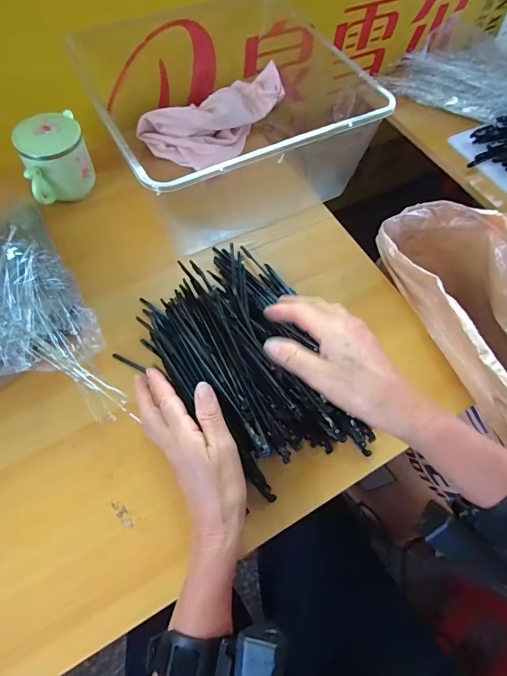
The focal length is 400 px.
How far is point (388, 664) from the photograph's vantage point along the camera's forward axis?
1.494 ft

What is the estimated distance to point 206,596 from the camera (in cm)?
29.9

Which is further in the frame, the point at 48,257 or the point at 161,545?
the point at 48,257

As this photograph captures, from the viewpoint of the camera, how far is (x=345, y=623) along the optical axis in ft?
1.59

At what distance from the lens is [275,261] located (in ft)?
1.82

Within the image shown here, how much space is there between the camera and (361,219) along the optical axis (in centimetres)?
110.7

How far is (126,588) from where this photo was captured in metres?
0.34

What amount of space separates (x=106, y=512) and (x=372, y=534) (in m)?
0.34

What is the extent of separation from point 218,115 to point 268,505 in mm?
513

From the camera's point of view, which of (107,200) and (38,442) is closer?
(38,442)

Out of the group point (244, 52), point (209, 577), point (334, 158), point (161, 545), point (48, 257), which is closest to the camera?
point (209, 577)

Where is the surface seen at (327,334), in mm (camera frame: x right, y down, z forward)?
(59, -4, 319)

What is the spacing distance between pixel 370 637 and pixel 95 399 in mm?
420

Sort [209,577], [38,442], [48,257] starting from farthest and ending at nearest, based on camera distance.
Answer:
1. [48,257]
2. [38,442]
3. [209,577]

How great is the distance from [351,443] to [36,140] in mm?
507

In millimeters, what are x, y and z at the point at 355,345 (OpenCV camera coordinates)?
(78, 5, 303)

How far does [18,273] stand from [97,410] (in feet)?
0.60

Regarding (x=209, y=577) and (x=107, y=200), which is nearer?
(x=209, y=577)

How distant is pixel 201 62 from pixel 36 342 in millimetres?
480

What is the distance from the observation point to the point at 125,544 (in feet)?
1.17

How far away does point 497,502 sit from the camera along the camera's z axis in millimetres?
279

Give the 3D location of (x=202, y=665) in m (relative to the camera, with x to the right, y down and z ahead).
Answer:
(-0.037, 0.231, 0.284)

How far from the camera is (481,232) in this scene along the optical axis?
57.3cm
